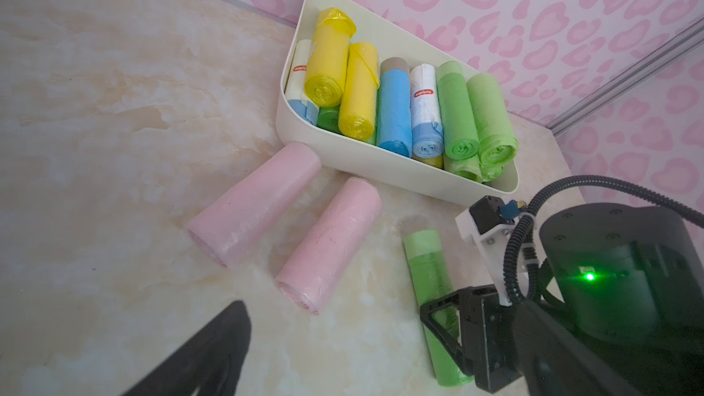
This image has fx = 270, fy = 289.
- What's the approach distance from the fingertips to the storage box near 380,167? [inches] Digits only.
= 9.2
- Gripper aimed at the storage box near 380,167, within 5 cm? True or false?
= False
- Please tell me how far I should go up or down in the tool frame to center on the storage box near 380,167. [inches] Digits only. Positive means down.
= 2.7
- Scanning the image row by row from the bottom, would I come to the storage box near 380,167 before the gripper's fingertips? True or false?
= False
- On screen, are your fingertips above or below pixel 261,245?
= Below
